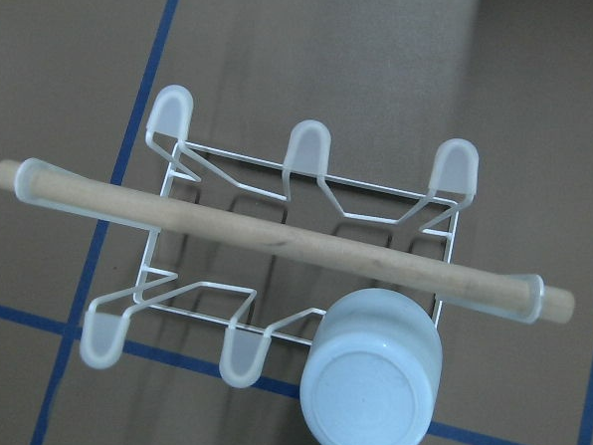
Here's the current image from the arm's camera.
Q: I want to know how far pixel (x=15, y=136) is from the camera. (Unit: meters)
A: 0.392 meters.
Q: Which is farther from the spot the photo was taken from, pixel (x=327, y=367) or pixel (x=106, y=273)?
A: Pixel (x=106, y=273).
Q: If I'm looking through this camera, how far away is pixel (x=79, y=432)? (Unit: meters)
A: 0.359 meters.
